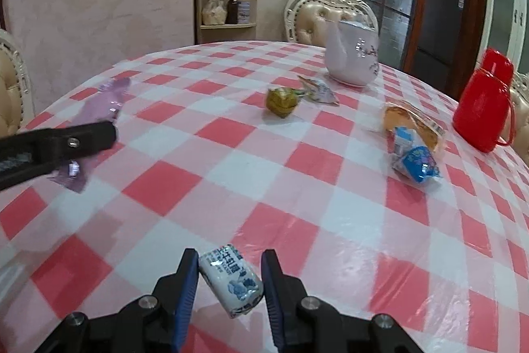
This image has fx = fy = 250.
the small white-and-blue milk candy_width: 23 millimeters
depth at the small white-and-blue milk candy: 112 millimeters
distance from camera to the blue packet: 223 millimeters
